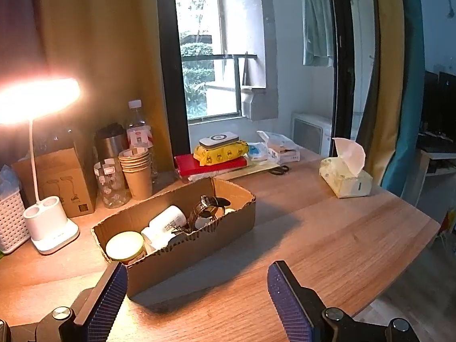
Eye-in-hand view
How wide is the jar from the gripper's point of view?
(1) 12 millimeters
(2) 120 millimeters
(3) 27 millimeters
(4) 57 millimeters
4
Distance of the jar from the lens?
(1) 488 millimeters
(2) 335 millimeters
2
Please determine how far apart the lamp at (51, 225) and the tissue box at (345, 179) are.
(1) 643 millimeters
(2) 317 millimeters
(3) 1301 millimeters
1
